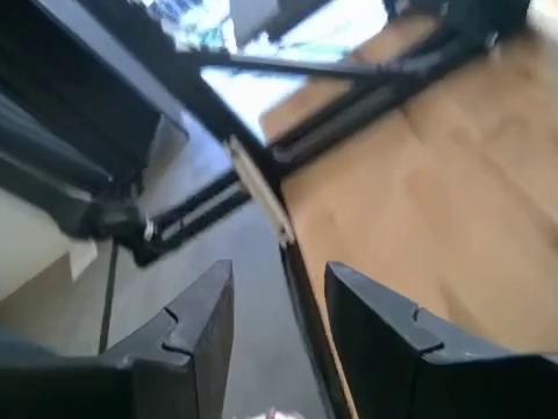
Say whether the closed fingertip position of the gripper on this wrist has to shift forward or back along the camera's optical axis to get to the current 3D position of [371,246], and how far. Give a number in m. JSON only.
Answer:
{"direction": "forward", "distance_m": 0.311}

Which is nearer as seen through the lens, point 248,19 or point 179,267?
point 248,19

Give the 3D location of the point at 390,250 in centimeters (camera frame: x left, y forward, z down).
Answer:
(-11.5, 40.5, 4.3)

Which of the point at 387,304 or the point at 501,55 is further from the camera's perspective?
the point at 501,55

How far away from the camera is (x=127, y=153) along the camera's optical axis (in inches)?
103.82

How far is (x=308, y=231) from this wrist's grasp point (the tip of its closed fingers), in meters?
0.372

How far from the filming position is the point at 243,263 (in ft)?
5.527

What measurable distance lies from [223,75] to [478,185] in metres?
0.295

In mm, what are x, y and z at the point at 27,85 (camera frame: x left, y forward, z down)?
(1533, 2167, -756)

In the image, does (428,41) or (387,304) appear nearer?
(387,304)

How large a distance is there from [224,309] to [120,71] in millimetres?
2633

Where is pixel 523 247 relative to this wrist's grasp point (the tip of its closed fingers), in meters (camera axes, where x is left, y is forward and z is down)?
(-0.208, 0.231, 0.014)

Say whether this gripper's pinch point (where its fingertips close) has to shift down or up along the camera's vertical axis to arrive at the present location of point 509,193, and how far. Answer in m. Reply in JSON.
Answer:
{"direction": "up", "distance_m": 0.034}

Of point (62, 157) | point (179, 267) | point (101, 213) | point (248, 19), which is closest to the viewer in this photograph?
point (101, 213)

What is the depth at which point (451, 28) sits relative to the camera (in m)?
0.501

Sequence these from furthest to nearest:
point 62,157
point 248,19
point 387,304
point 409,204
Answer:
point 62,157 → point 248,19 → point 409,204 → point 387,304

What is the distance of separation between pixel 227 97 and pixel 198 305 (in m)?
0.415

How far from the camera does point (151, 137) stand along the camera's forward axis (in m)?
2.749

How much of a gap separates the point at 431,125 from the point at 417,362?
1.483 ft

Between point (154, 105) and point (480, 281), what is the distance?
2563 millimetres

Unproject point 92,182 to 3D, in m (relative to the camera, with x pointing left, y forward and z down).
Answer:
(1.403, 2.726, -0.206)

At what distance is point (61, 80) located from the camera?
2260 millimetres

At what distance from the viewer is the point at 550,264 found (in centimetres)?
32.2

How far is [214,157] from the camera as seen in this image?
2.285m

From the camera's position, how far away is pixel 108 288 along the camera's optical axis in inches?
85.80

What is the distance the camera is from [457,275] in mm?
357

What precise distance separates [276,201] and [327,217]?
0.238ft
